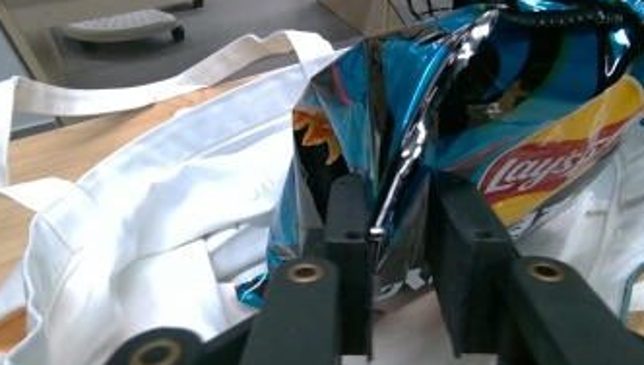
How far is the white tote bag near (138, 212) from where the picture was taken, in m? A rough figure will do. The depth is 0.24 m.
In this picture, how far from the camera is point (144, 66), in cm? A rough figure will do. 157 cm.
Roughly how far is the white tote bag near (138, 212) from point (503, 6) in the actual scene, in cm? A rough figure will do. That's roughly 21 cm.
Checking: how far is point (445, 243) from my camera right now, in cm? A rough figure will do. The depth is 9 cm.
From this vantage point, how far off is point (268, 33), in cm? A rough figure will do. About 175 cm.
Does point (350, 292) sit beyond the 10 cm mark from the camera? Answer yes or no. no
